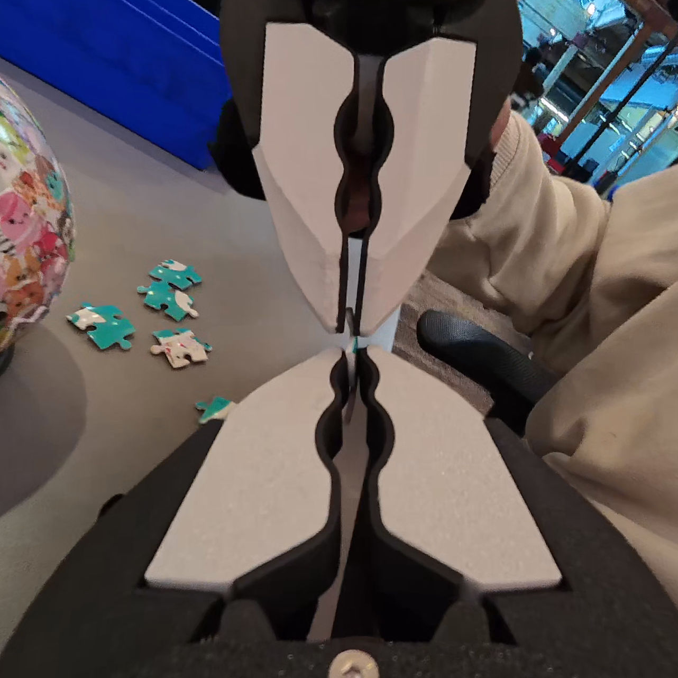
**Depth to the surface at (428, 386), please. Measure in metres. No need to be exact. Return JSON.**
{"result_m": 0.10}

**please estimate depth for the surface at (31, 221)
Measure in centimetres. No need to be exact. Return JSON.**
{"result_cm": 15}

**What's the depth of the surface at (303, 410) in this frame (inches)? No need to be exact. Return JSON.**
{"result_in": 4}

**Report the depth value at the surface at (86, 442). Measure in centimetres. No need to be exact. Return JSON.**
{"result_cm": 20}

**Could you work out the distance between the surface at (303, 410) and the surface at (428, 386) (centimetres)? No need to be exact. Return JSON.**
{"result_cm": 3}

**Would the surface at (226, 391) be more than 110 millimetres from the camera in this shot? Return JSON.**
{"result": true}

